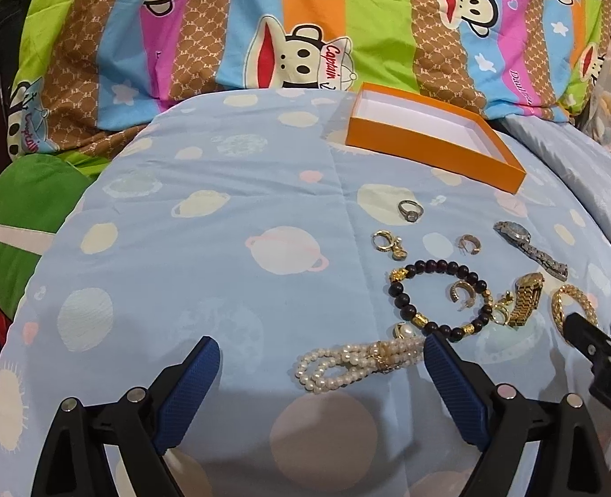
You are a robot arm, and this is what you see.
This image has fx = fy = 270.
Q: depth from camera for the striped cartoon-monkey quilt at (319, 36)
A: 43 cm
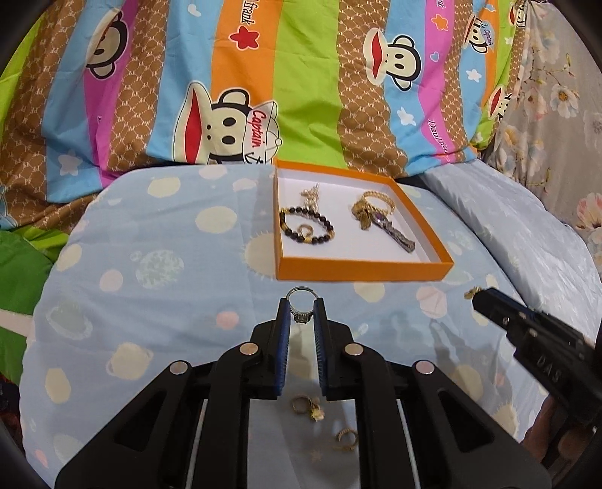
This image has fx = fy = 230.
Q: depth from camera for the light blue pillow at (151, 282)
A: 18 cm
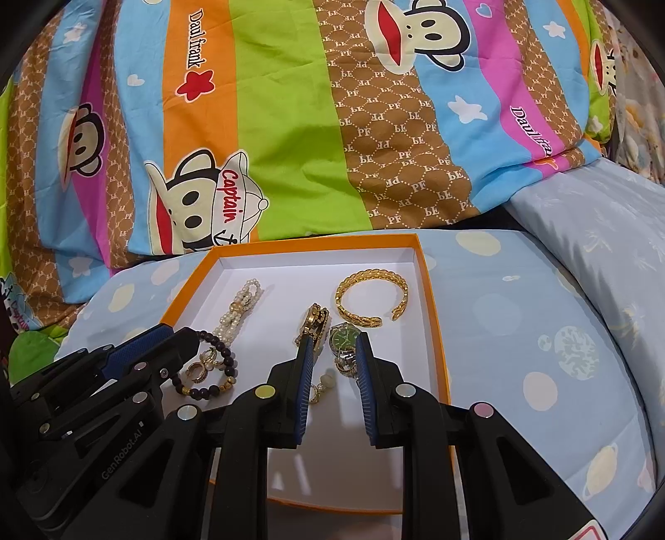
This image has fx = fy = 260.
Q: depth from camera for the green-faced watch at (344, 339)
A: 17 cm
